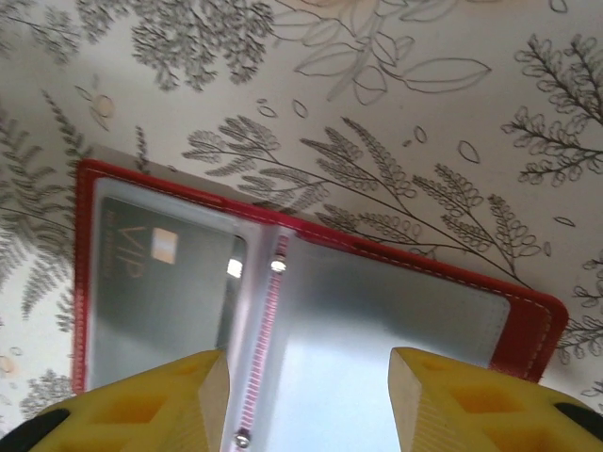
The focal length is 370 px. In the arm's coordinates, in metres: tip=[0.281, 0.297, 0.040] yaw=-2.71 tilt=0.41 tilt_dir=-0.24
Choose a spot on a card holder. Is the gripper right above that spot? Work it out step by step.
Card holder: at (323, 301)
Spot straight below the gripper: (331, 325)
Gap right in the picture ≈ -0.002 m
Gap up in the picture ≈ 0.008 m
Picture right, in the arm's axes = (cos(yaw), sin(yaw)) = (cos(-2.71), sin(-2.71)) = (-0.908, -0.418)
Picture up, in the arm's axes = (-sin(yaw), cos(yaw)) = (0.418, -0.908)
Move = gap right × picture right + gap up × picture up = -0.002 × (-0.908, -0.418) + 0.008 × (0.418, -0.908) = (0.005, -0.006) m
Target = tip + move = (0.281, 0.297) + (0.005, -0.006) = (0.286, 0.291) m
Length of the move = √(0.005² + (-0.006)²) = 0.008 m
Lined up (within 0.02 m)? 0.008 < 0.02, so yes
